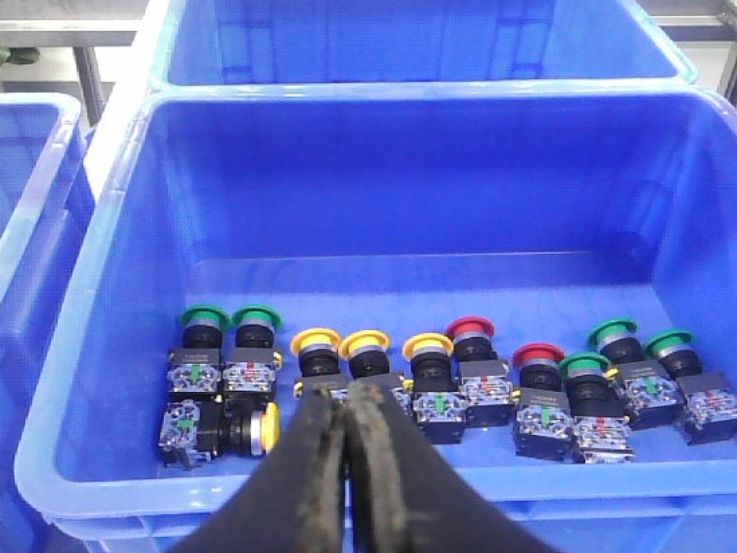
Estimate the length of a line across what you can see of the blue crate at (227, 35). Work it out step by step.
True size ≈ 42.7 cm
Edges: (161, 38), (661, 30)
Size in pixels = √((661 − 161)² + (38 − 30)²) = 500 px
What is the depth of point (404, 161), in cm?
52.1
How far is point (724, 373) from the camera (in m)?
0.470
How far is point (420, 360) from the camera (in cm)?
48.2
